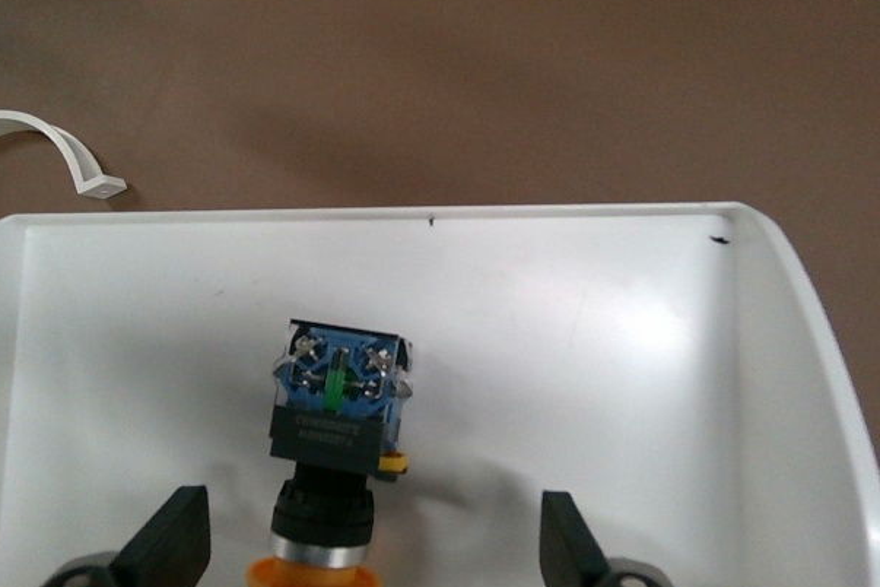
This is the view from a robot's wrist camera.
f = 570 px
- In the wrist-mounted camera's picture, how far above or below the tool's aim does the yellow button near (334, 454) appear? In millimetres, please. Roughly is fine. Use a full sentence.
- In the end effector frame, the vertical misalignment between the approach axis and the yellow button near (334, 454) is 11 mm up.
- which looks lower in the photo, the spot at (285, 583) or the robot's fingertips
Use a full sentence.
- The spot at (285, 583) is lower in the photo.
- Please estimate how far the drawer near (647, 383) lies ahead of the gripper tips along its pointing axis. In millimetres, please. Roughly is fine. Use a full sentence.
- The forward distance from the fingertips along the approach axis to the drawer near (647, 383) is 18 mm.
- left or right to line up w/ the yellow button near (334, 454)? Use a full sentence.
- Relative to the gripper, the yellow button near (334, 454) is on the left.
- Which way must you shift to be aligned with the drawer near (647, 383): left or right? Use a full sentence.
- The drawer near (647, 383) lies to the gripper's right.
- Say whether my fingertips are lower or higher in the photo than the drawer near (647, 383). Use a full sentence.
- In the photo, the fingertips appear lower than the drawer near (647, 383).
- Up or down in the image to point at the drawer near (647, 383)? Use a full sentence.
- Seen from the hand camera, aiming at the drawer near (647, 383) calls for a shift up.
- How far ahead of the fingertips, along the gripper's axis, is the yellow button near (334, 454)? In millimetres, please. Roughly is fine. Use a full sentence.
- To be level with the yellow button near (334, 454), the gripper must still advance 9 mm.
